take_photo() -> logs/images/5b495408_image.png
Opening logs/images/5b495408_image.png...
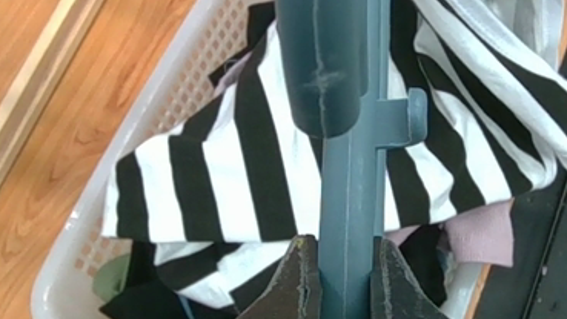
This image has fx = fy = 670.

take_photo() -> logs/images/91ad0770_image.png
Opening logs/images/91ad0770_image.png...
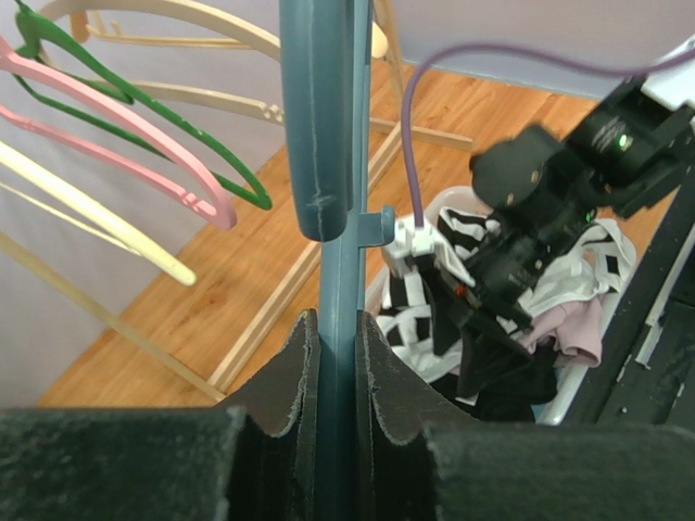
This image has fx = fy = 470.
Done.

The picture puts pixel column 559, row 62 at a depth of 862mm.
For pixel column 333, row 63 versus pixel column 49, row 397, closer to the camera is pixel column 333, row 63.
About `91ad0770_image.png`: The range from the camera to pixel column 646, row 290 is 627mm.
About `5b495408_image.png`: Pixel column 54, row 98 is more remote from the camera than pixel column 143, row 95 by 140mm.
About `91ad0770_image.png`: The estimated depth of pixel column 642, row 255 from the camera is 658mm.
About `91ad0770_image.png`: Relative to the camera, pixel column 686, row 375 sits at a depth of 549mm.
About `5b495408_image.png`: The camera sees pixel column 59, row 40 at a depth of 628mm.
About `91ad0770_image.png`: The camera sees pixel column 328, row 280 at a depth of 120mm.
